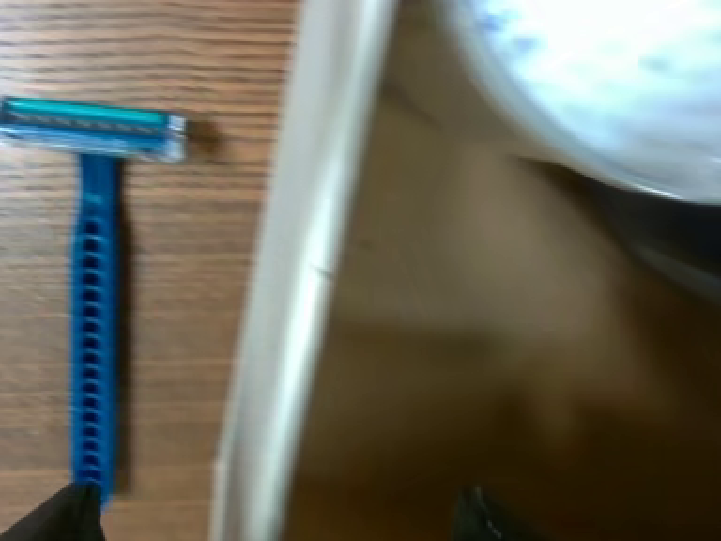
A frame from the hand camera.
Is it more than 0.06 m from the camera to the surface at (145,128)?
Yep.

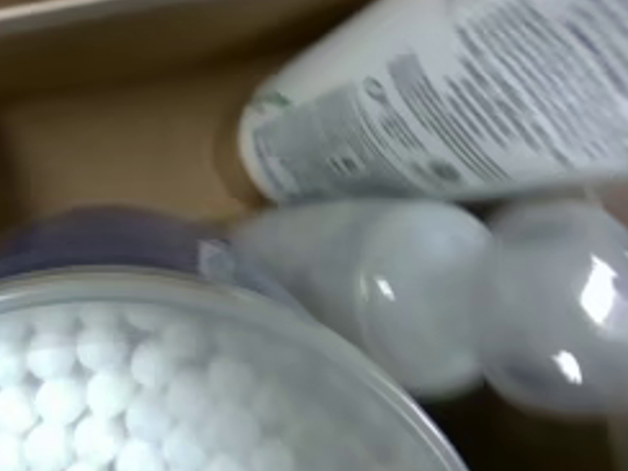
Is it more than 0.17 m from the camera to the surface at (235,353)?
Nope.

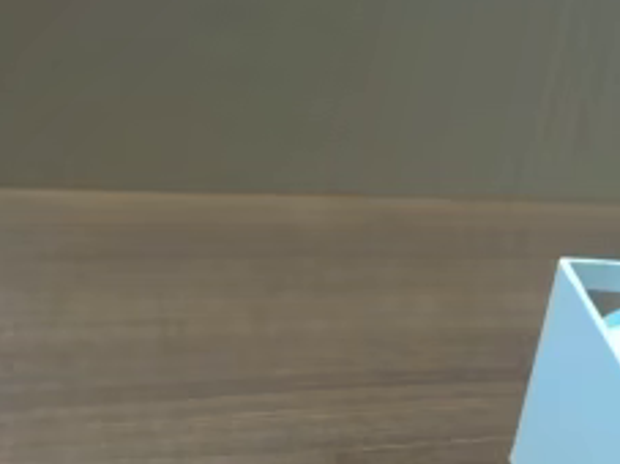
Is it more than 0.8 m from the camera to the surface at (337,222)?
Nope.

